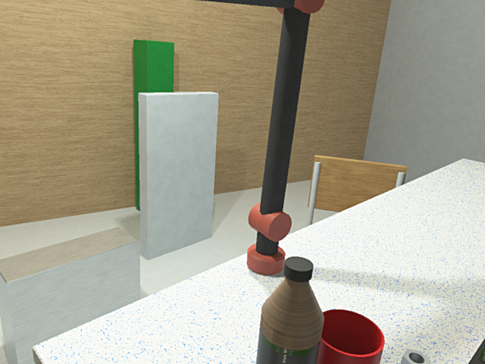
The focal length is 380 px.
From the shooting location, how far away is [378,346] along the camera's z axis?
0.493 m

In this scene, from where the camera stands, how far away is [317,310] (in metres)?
0.402

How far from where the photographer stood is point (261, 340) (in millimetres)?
414

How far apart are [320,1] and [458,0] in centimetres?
375.7

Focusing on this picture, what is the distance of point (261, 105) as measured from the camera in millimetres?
3610

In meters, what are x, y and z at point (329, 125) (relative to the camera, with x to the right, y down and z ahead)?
(0.953, -0.620, 4.187)

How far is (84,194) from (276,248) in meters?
2.559

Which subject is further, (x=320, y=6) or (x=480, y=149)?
(x=480, y=149)

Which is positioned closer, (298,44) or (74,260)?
(298,44)

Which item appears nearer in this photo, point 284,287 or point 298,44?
point 284,287

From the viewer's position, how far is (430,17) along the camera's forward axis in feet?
12.444

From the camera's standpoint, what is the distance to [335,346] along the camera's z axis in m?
0.549

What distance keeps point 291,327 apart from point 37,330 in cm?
141.4

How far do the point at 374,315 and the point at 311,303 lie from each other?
1.028ft

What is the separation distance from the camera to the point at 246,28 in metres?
3.282

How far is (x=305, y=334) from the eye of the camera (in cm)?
38.6

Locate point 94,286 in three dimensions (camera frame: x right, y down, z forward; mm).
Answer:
(-613, 431, 1578)
